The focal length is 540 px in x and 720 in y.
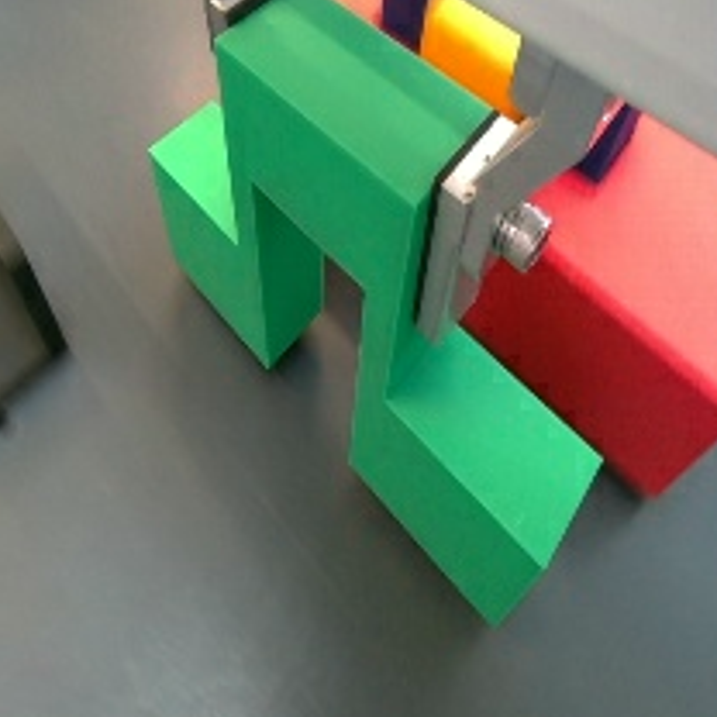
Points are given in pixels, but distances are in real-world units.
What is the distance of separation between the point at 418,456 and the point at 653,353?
0.254 feet

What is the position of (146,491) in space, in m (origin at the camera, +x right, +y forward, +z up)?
(-0.076, 0.188, -0.036)

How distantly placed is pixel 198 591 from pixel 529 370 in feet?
0.440

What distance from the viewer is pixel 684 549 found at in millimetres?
201

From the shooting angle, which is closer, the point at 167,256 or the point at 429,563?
the point at 429,563

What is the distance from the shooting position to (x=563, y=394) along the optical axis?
203 millimetres

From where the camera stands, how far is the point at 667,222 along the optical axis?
7.41 inches

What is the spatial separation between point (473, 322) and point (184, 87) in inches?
7.07

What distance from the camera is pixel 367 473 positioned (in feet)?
0.610

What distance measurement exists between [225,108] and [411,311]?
64 mm

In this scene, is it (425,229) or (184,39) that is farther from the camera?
(184,39)

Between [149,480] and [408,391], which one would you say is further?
[149,480]

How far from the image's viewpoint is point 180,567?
0.179 meters

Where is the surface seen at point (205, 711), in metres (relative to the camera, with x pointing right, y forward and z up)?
(-0.047, 0.163, -0.081)

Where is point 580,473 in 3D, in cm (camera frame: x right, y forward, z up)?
(5.8, 14.5, -2.2)

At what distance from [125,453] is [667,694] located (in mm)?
191

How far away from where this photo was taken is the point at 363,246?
125 mm

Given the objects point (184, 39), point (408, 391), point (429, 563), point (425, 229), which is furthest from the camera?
point (184, 39)

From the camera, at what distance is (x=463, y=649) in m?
0.179

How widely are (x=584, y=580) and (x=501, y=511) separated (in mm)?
72

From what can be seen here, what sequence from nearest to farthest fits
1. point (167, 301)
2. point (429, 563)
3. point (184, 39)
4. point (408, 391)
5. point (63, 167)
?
1. point (408, 391)
2. point (429, 563)
3. point (167, 301)
4. point (63, 167)
5. point (184, 39)

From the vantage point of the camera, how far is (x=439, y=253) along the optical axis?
4.67 inches

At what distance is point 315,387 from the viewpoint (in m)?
0.212
